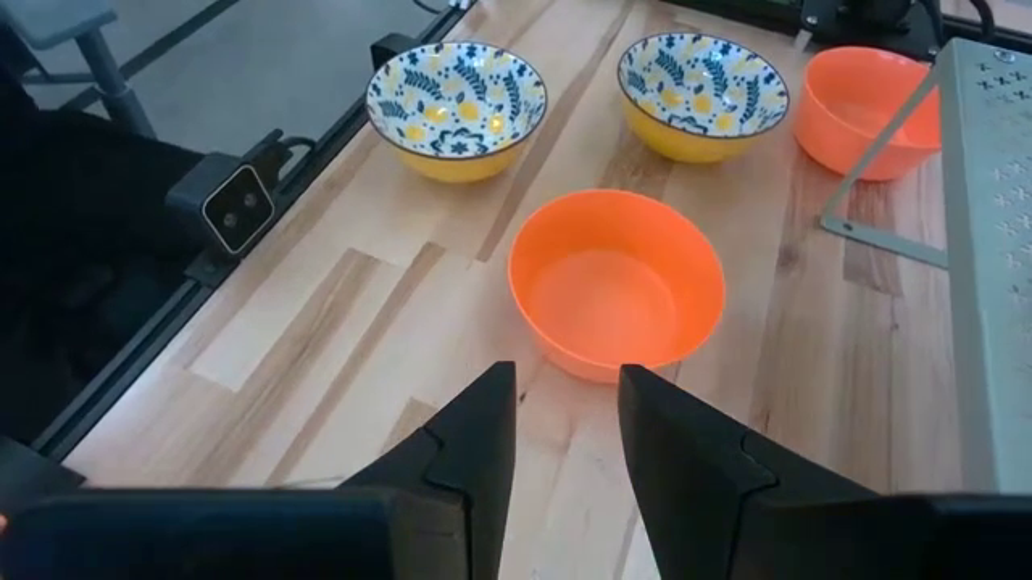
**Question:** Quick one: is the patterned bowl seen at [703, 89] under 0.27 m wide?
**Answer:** yes

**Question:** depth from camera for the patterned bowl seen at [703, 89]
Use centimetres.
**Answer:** The camera is 41.2 cm from the patterned bowl seen at [703, 89].

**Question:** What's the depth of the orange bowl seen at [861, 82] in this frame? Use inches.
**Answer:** It's about 16.9 in away.

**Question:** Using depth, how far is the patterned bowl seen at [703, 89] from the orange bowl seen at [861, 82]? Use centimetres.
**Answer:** Roughly 14.1 cm.

